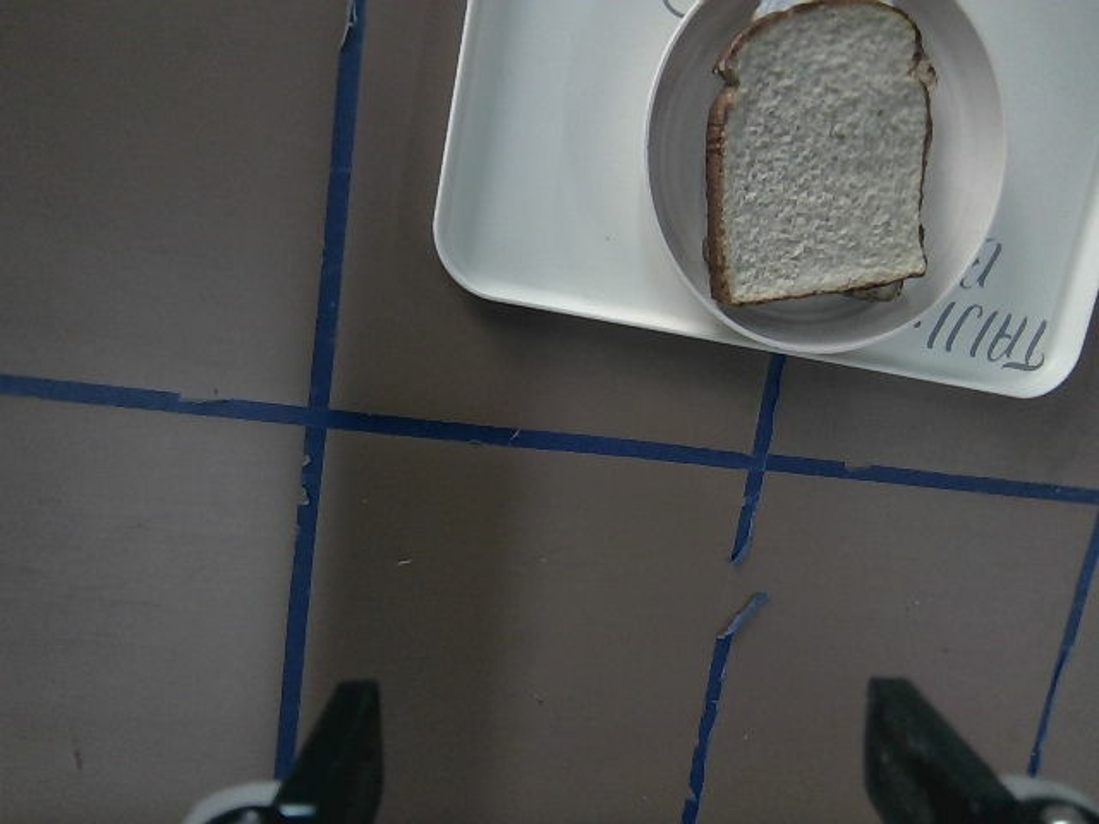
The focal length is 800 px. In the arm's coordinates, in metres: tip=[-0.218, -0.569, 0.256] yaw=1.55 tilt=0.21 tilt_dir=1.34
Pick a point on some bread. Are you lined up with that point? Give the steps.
Bread: pixel (823, 153)
Spot straight below the gripper: (476, 448)
Error right in the picture ~ 0.168 m
Error up in the picture ~ 0.145 m
Picture right, in the arm's axes = (cos(yaw), sin(yaw)) = (cos(1.55), sin(1.55)) = (0.021, 1.000)
Picture up, in the arm's axes = (-sin(yaw), cos(yaw)) = (-1.000, 0.021)
Move = error right * picture right + error up * picture up = 0.168 * (0.021, 1.000) + 0.145 * (-1.000, 0.021) = (-0.141, 0.171) m
New position = tip + move = (-0.218, -0.569) + (-0.141, 0.171) = (-0.359, -0.398) m
Distance to move = sqrt((-0.141)**2 + 0.171**2) = 0.222 m
Lined up (within 0.02 m)? 0.222 >= 0.02, so no
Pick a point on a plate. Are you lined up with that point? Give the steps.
Plate: pixel (673, 172)
Spot straight below the gripper: (476, 448)
Error right in the picture ~ 0.105 m
Error up in the picture ~ 0.140 m
Picture right, in the arm's axes = (cos(yaw), sin(yaw)) = (cos(1.55), sin(1.55)) = (0.021, 1.000)
Picture up, in the arm's axes = (-sin(yaw), cos(yaw)) = (-1.000, 0.021)
Move = error right * picture right + error up * picture up = 0.105 * (0.021, 1.000) + 0.140 * (-1.000, 0.021) = (-0.138, 0.108) m
New position = tip + move = (-0.218, -0.569) + (-0.138, 0.108) = (-0.356, -0.461) m
Distance to move = sqrt((-0.138)**2 + 0.108**2) = 0.175 m
Lined up (within 0.02 m)? 0.175 >= 0.02, so no
